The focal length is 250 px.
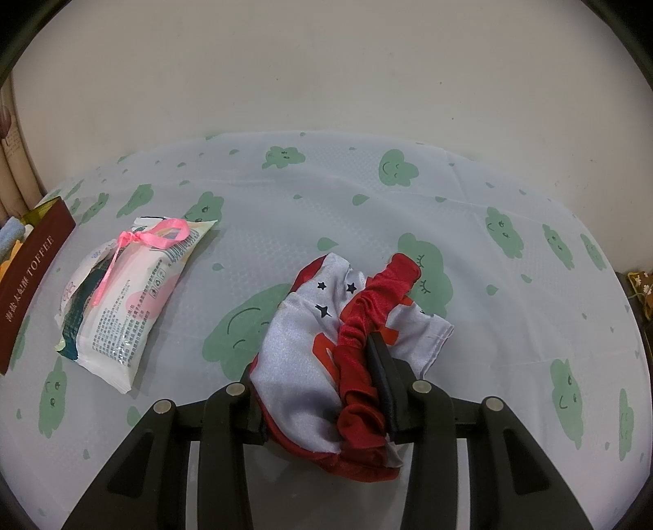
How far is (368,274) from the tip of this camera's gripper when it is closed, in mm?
51

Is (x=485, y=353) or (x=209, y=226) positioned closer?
(x=485, y=353)

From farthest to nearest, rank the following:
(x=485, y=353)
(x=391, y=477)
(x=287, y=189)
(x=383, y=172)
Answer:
1. (x=383, y=172)
2. (x=287, y=189)
3. (x=485, y=353)
4. (x=391, y=477)

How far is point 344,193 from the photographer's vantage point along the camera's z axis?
209 millimetres

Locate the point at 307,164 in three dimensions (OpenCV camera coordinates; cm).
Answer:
(-1.7, -11.6, 24.3)

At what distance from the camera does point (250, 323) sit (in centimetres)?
13.1

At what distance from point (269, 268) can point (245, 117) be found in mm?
269

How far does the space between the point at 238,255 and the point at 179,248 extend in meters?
0.041

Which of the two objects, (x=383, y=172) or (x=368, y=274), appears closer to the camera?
(x=368, y=274)

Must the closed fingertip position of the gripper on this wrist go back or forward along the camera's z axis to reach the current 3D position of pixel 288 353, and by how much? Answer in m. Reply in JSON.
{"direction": "back", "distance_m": 0.039}

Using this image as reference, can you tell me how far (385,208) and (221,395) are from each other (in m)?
0.177

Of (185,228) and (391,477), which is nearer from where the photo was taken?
(391,477)

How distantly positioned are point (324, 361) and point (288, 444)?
36 millimetres

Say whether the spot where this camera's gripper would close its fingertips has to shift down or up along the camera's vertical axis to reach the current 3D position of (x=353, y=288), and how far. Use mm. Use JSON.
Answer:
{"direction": "up", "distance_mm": 30}

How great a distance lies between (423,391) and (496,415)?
0.027 metres

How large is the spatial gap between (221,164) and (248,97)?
116 millimetres

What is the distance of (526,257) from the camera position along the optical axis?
0.550 feet

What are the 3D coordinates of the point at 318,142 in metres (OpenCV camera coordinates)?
(-0.006, -0.166, 0.281)

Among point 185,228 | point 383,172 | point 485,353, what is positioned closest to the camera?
point 485,353

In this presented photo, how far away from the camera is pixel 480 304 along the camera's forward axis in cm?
13.7

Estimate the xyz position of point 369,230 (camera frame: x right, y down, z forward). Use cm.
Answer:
(3.3, -3.4, 17.8)

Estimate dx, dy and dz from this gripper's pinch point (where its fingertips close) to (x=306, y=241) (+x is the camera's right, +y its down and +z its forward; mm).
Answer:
(-13, -60, 41)

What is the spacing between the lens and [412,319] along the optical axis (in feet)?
0.385

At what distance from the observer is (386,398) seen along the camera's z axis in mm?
74

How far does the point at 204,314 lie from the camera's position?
13.4 cm

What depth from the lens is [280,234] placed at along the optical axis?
0.176 metres

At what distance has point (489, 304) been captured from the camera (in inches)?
5.38
